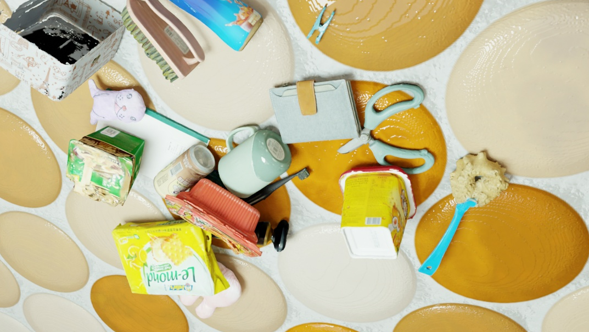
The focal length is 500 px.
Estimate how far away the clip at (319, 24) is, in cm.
72.6
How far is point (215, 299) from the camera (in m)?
1.07
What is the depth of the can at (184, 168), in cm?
91.4
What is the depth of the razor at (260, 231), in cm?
97.9
